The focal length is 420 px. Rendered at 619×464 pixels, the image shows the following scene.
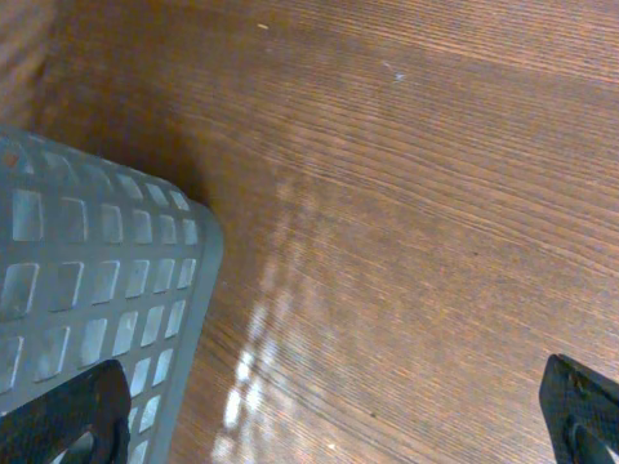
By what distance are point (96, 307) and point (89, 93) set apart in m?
0.30

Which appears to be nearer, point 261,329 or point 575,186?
point 575,186

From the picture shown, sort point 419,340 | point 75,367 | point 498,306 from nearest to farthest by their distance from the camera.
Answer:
1. point 75,367
2. point 498,306
3. point 419,340

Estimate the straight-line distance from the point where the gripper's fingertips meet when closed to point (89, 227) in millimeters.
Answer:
172

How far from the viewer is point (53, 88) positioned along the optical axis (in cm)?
47.0

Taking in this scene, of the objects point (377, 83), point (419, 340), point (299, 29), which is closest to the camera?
point (419, 340)

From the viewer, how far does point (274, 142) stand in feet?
1.10

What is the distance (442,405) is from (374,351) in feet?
0.18

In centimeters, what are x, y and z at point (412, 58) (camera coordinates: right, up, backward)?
(7.2, 12.1, -28.8)

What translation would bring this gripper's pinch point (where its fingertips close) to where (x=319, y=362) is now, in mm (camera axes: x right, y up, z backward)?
(2, -62, -213)

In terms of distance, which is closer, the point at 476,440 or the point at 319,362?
the point at 476,440

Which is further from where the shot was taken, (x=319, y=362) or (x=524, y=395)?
(x=319, y=362)

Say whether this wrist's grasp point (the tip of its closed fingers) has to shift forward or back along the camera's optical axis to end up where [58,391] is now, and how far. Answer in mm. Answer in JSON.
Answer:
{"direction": "back", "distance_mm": 17}

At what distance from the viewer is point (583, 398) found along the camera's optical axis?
76 millimetres

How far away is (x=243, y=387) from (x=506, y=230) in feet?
0.76

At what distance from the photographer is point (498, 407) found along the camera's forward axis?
250mm

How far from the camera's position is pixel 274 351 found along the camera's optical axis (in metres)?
0.33

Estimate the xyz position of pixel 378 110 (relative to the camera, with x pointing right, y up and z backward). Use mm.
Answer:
(50, 87, -297)

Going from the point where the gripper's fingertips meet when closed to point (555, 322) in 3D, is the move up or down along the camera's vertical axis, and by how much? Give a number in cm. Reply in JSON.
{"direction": "down", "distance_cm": 2.0}

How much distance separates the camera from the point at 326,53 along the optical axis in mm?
320

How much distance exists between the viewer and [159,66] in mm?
400

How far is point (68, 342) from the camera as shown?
0.22 metres

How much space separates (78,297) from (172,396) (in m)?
0.16

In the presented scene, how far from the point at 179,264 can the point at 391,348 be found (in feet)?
0.51

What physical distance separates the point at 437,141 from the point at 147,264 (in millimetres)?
203

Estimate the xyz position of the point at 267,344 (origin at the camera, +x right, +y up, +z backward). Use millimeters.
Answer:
(-32, -88, -329)

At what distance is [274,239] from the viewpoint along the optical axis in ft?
1.09
